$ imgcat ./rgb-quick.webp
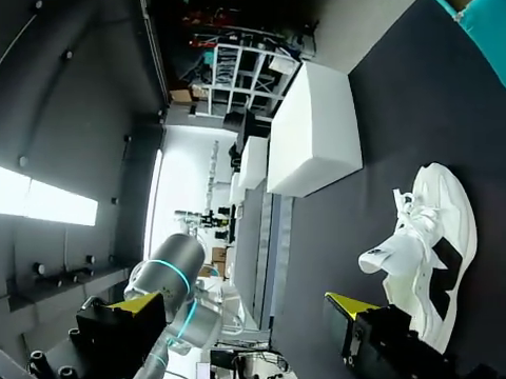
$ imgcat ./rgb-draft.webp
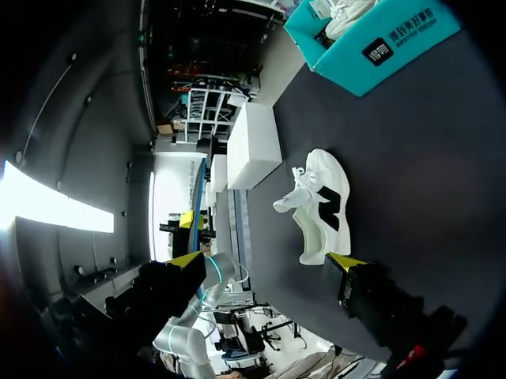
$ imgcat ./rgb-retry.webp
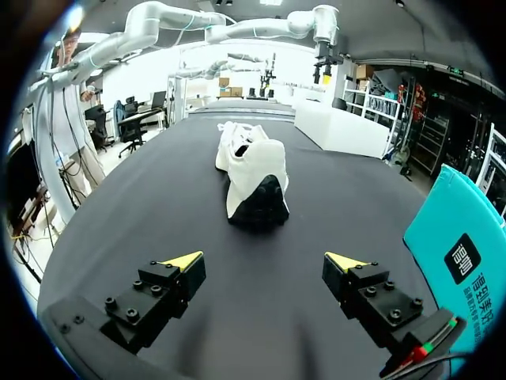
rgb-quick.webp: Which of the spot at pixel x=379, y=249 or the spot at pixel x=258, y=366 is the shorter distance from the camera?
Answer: the spot at pixel x=379, y=249
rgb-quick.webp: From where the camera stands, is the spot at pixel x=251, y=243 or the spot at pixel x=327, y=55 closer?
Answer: the spot at pixel x=251, y=243
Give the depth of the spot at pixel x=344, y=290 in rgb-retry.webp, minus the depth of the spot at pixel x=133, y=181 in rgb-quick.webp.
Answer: -4.3 meters
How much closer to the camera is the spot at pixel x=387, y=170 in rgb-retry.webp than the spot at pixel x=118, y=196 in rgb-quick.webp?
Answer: 3.8 meters
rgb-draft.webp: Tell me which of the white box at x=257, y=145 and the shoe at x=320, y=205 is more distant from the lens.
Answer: the white box
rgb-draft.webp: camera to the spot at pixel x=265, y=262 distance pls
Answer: about 0.8 meters
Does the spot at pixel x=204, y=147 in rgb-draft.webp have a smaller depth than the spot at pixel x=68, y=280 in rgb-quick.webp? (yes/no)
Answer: no
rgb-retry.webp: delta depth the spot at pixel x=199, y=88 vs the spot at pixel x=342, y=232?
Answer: about 3.3 meters
